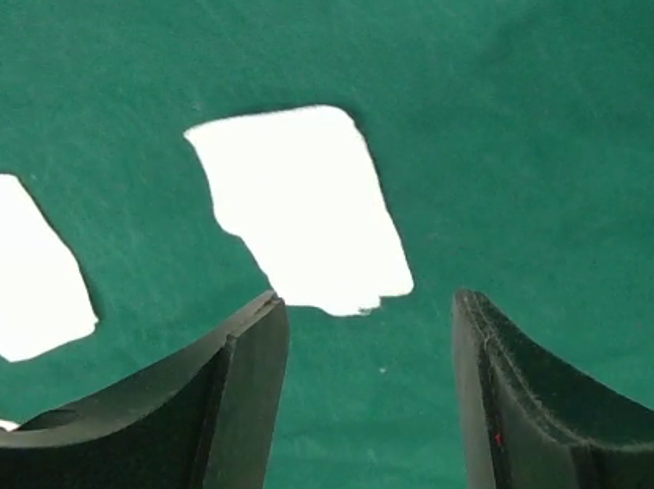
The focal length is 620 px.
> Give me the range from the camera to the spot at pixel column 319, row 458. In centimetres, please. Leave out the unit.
27
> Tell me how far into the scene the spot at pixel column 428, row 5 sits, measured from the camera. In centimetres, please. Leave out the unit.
17
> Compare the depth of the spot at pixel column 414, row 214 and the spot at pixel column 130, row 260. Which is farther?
spot at pixel column 130, row 260
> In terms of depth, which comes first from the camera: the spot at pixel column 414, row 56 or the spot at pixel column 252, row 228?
spot at pixel column 414, row 56
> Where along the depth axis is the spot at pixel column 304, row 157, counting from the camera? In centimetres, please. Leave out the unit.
20
